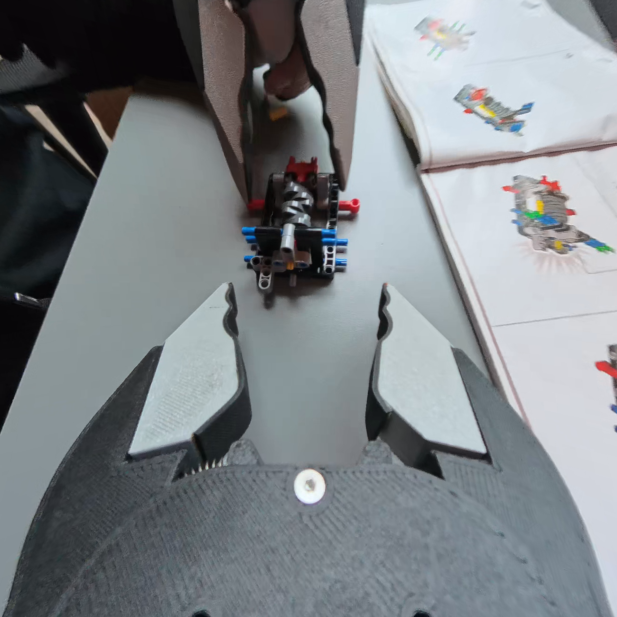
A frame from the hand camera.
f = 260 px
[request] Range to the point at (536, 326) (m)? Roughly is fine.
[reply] The camera is 0.15 metres from the point at (536, 326).
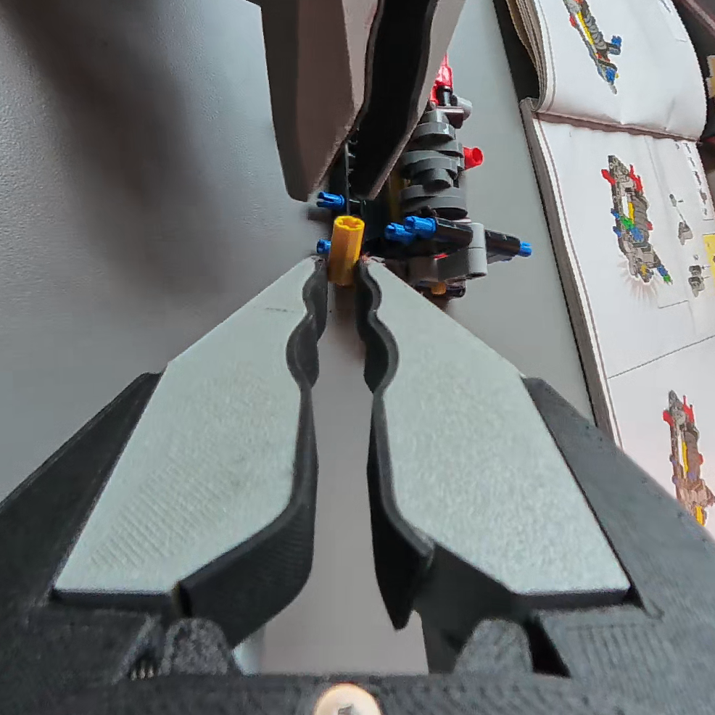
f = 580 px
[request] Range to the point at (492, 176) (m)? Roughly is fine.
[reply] The camera is 0.26 metres from the point at (492, 176).
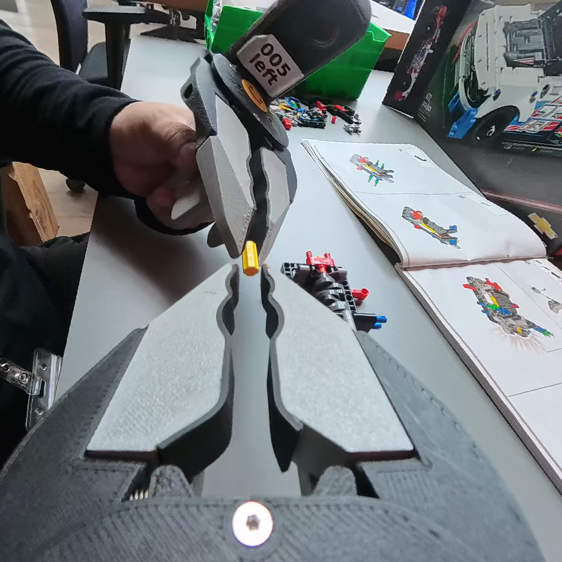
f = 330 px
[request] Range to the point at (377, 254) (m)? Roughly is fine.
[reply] The camera is 0.34 metres from the point at (377, 254).
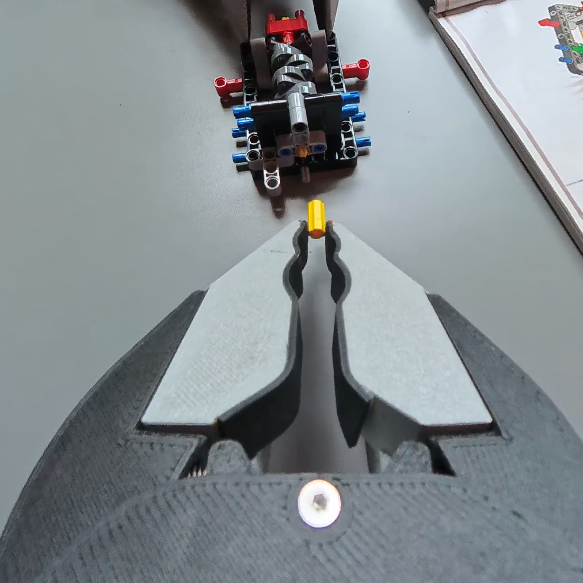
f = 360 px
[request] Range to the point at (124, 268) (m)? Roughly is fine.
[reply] The camera is 0.18 metres from the point at (124, 268).
